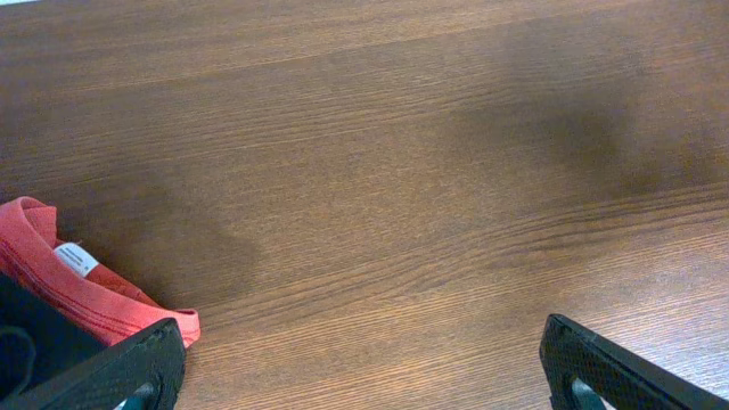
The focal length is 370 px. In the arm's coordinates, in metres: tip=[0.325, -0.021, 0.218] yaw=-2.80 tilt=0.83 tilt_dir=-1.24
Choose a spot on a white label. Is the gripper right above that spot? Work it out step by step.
White label: at (80, 261)
Going straight down, the gripper lands at: (360, 347)
Error right in the image: about -0.197 m
Error up in the image: about 0.052 m
Image right, in the arm's axes = (cos(yaw), sin(yaw)) = (cos(-2.80), sin(-2.80)) = (-0.942, -0.335)
Image up, in the arm's axes = (-sin(yaw), cos(yaw)) = (0.335, -0.942)
Move = error right * image right + error up * image up = -0.197 * (-0.942, -0.335) + 0.052 * (0.335, -0.942) = (0.203, 0.017) m
New position = tip + move = (0.325, -0.021) + (0.203, 0.017) = (0.528, -0.004) m
Distance to move = sqrt(0.203^2 + 0.017^2) = 0.204 m
Lined up (within 0.02 m)? 0.204 >= 0.02, so no
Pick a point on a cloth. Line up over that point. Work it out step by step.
Cloth: at (99, 301)
Going straight down, the gripper lands at: (360, 347)
Error right in the image: about -0.173 m
Error up in the image: about 0.024 m
Image right, in the arm's axes = (cos(yaw), sin(yaw)) = (cos(-2.80), sin(-2.80)) = (-0.942, -0.335)
Image up, in the arm's axes = (-sin(yaw), cos(yaw)) = (0.335, -0.942)
Move = error right * image right + error up * image up = -0.173 * (-0.942, -0.335) + 0.024 * (0.335, -0.942) = (0.171, 0.035) m
New position = tip + move = (0.325, -0.021) + (0.171, 0.035) = (0.496, 0.014) m
Distance to move = sqrt(0.171^2 + 0.035^2) = 0.175 m
Lined up before moving (within 0.02 m)? 0.175 >= 0.02, so no
